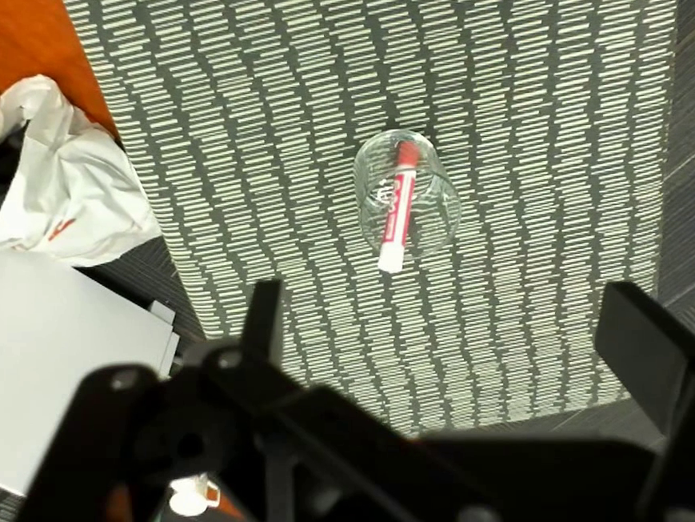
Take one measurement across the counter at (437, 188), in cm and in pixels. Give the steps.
Physical size ~ 48.0 cm
Edge pixels: (146, 188), (661, 188)
Size in pixels = 661 - 146 = 515 px
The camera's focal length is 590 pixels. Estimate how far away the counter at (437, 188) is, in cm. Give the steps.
Depth = focal length * physical size / size in pixels = 590 * 48.0 / 515 = 55.0 cm
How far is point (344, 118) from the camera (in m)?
0.505
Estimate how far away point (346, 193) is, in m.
0.542
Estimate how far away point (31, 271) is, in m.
1.062
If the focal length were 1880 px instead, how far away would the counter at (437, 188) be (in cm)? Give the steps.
Depth = focal length * physical size / size in pixels = 1880 * 48.0 / 515 = 175.2 cm
